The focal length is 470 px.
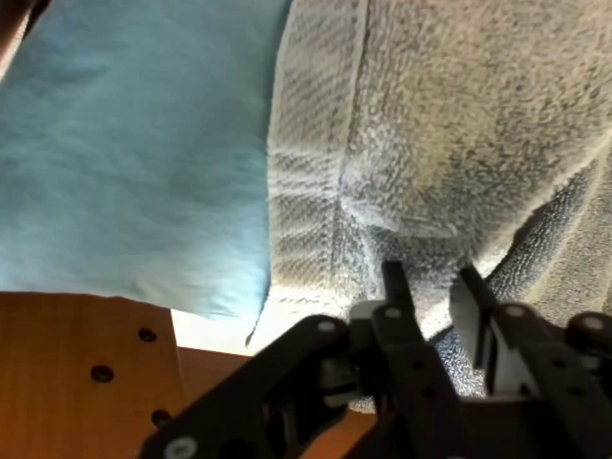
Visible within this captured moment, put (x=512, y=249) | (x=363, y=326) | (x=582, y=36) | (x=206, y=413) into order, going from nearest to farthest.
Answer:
(x=206, y=413) → (x=363, y=326) → (x=582, y=36) → (x=512, y=249)

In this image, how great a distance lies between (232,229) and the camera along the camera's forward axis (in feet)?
0.582

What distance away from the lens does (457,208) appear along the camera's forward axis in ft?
0.485

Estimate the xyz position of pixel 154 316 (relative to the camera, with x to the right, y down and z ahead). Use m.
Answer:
(-0.104, 0.060, 0.334)

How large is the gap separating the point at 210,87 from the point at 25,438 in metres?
0.189

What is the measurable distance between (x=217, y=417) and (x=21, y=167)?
0.100m

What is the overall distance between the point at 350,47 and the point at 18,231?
0.370 ft

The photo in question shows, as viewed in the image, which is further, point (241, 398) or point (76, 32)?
point (76, 32)

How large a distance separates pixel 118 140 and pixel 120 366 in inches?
7.33

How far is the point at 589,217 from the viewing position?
273 millimetres

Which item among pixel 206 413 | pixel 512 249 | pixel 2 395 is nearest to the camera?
pixel 206 413

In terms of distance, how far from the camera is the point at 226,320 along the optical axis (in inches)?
8.95

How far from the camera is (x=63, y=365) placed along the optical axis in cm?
26.8

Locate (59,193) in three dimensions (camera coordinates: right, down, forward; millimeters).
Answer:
(-74, -11, 148)

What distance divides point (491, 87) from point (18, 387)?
0.256 meters

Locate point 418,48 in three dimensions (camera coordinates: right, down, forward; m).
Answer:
(0.033, -0.052, 0.133)

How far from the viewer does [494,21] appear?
13.9 cm

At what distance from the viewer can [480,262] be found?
0.163 m

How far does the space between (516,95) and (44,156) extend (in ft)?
0.478

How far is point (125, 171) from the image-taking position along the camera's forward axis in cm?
15.2

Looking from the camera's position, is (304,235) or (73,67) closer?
(73,67)

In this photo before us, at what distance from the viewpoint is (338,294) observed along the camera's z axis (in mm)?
190

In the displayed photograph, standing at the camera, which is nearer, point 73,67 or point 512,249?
point 73,67
